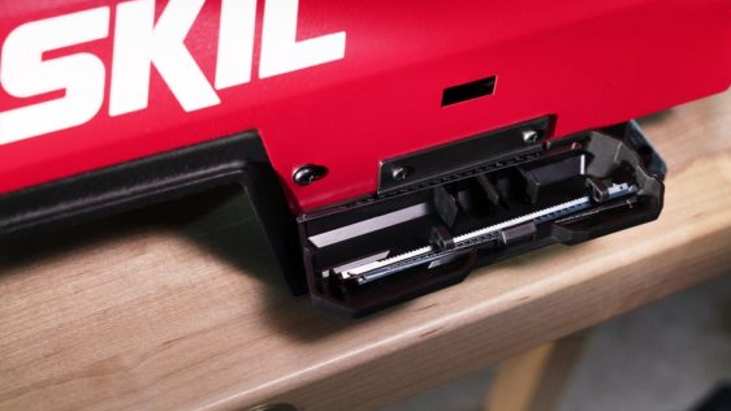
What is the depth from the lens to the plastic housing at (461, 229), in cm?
44.4
